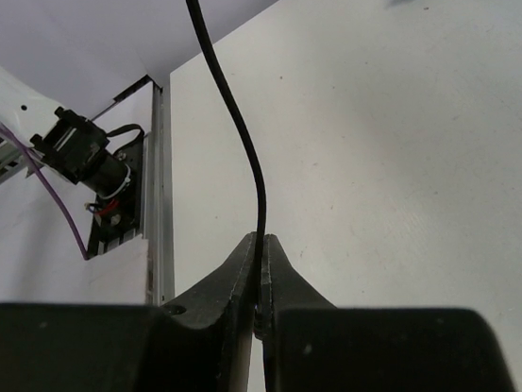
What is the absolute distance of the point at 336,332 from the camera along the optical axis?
0.108 feet

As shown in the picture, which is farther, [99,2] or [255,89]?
[99,2]

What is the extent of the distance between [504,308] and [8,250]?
792 millimetres

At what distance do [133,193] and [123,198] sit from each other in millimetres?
19

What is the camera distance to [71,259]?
573 mm

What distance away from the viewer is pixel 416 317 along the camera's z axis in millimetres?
34

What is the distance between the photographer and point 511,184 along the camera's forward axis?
29.3 cm

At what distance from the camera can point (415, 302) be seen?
0.921ft

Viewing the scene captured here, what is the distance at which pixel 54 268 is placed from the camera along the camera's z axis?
1.920 feet

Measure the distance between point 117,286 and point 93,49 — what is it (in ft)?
1.718

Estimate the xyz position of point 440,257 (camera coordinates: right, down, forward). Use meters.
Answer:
(0.145, 0.050, 0.290)

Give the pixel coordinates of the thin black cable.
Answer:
(227, 94)

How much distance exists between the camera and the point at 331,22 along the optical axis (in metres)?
0.575

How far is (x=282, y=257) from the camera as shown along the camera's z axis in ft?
0.382

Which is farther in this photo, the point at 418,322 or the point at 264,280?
the point at 264,280

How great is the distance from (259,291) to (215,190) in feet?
1.303

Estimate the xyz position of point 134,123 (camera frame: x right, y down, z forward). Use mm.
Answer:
(-243, -140, 723)
